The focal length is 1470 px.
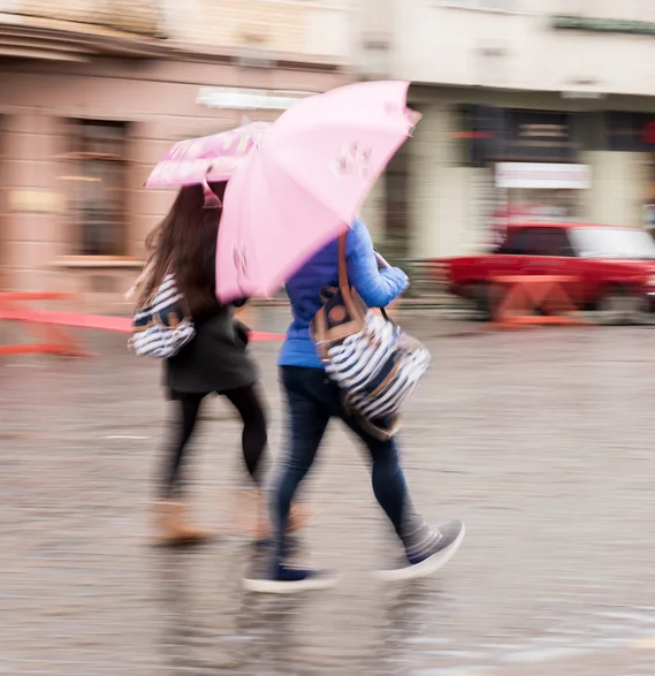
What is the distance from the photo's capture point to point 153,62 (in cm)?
2267

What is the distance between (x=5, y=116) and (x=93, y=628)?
17726mm

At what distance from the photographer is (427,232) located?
2764 centimetres

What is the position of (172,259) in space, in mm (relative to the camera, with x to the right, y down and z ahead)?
(-613, -309, 5783)

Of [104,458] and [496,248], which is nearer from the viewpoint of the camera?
[104,458]

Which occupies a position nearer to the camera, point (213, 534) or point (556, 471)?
point (213, 534)

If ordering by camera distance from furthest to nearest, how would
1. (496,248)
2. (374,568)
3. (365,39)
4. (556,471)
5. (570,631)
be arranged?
(365,39)
(496,248)
(556,471)
(374,568)
(570,631)

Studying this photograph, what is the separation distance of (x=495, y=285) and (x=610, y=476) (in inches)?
504

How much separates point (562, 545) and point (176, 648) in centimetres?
198

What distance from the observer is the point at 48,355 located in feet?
48.9

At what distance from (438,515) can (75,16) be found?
647 inches

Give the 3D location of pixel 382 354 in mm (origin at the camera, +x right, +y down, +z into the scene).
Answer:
(191, 56, 5078)

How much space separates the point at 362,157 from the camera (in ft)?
15.8

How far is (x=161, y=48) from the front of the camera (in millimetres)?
22385

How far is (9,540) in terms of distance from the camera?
6134mm

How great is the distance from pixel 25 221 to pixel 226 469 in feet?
47.4

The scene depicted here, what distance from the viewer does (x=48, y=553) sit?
5.91m

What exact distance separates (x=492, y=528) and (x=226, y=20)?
18.2 meters

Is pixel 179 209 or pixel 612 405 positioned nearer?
pixel 179 209

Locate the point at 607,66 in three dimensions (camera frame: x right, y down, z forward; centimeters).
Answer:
(525, -510, 2751)

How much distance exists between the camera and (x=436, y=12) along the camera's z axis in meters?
26.2

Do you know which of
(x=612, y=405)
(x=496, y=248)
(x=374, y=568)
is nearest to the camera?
(x=374, y=568)

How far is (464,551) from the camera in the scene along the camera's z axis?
5912mm
